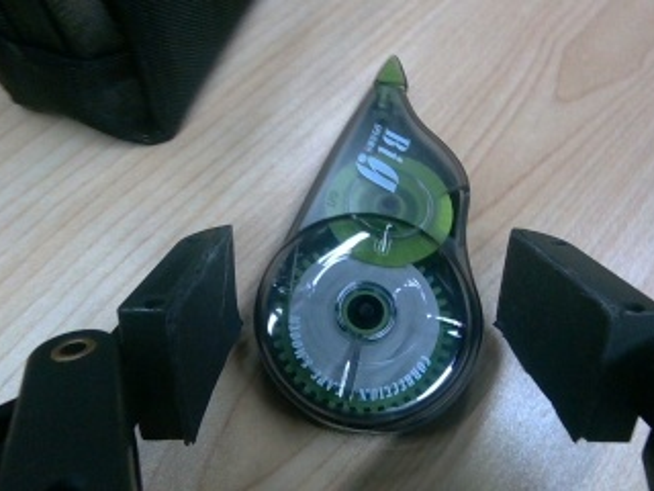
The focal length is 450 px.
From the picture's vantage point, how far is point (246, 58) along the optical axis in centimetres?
14.5

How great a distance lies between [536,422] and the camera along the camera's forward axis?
10.0 centimetres

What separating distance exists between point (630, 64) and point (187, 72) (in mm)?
142

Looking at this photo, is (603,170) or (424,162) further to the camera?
(603,170)

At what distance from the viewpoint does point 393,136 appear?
0.327ft

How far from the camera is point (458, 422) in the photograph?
101 millimetres

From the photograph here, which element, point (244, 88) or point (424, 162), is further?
point (244, 88)

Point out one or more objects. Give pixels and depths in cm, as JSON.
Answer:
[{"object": "black pouch", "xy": [88, 62], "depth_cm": 10.3}]

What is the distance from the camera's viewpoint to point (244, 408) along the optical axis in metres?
0.10

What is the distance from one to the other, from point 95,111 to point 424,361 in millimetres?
105

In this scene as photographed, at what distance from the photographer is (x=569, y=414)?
73 millimetres

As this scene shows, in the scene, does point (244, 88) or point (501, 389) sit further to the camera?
point (244, 88)

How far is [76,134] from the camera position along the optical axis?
13.3 centimetres

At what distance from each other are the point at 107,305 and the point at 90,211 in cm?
2.8

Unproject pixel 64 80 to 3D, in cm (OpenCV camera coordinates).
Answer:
(-6.5, -4.1, 10.9)

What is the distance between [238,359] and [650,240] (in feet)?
0.37

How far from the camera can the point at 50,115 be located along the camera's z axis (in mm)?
135

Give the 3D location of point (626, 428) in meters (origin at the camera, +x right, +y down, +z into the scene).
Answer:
(0.047, 0.029, 0.068)
